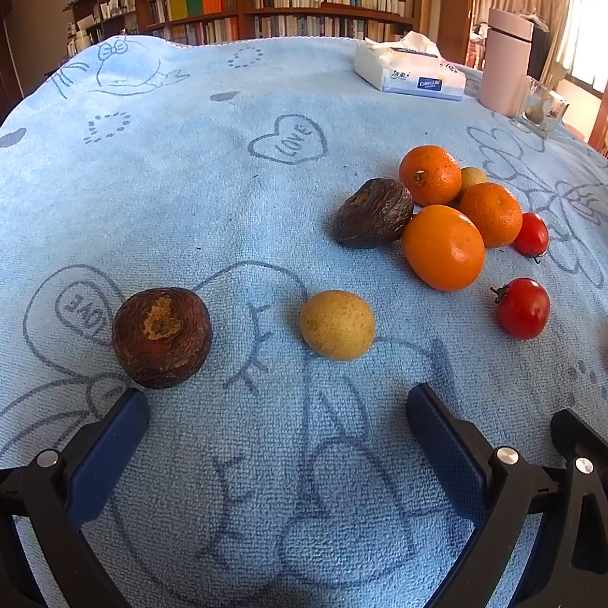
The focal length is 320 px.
Input: If a scanner moves across this frame right to left, which of the brown wrinkled fruit at pixel column 161, row 332 or the dark fruit at pixel column 377, row 213 gets scanned earlier?
A) the brown wrinkled fruit
B) the dark fruit
Output: B
Input: If my eyes are on the brown wrinkled fruit at pixel column 161, row 332 and I'm where the camera is, should I glance right or left to spot the dark fruit at pixel column 377, row 213?
A) left
B) right
Output: B
Input: If the photo were read like a map with north at the top, which of the dark fruit at pixel column 377, row 213 or the yellowish round fruit at pixel column 336, row 320 would be further north?
A) the dark fruit
B) the yellowish round fruit
Output: A
Input: Scanning the photo from top to bottom, which of the brown wrinkled fruit at pixel column 161, row 332 or the dark fruit at pixel column 377, row 213 would you reach first?
A) the dark fruit
B) the brown wrinkled fruit
Output: A
